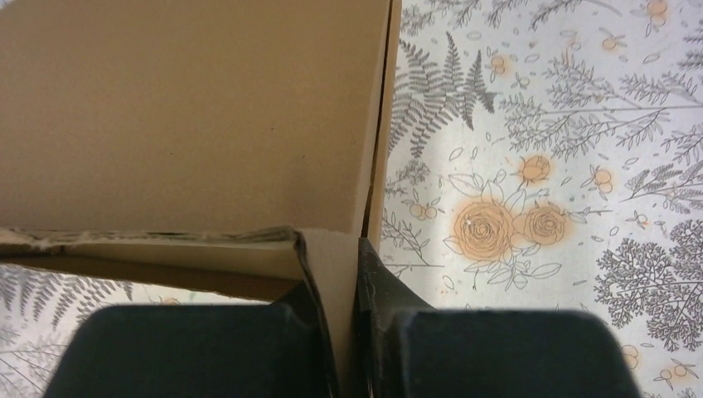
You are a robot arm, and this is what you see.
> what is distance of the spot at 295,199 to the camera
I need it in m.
Roughly 0.151 m.
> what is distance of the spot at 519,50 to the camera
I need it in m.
Roughly 0.262 m.
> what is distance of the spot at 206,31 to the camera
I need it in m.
Roughly 0.167 m.
